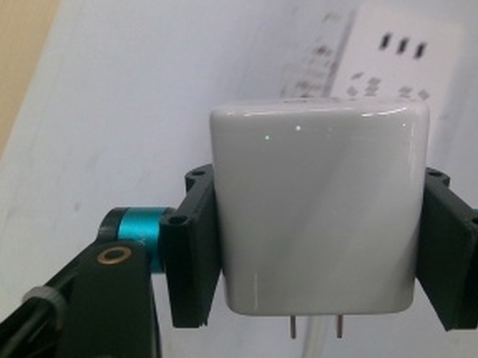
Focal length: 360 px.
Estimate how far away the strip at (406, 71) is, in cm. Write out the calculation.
Actual span: about 8.5 cm
Edges: (343, 53), (448, 84)
Apparent span = sqrt((448 - 343)^2 + (84 - 53)^2) = 109 px
Depth = focal length * actual span / apparent span = 360 * 8.5 / 109 = 28.1 cm
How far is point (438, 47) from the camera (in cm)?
28.1
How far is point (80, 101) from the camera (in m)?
0.341
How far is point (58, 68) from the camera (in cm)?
34.7
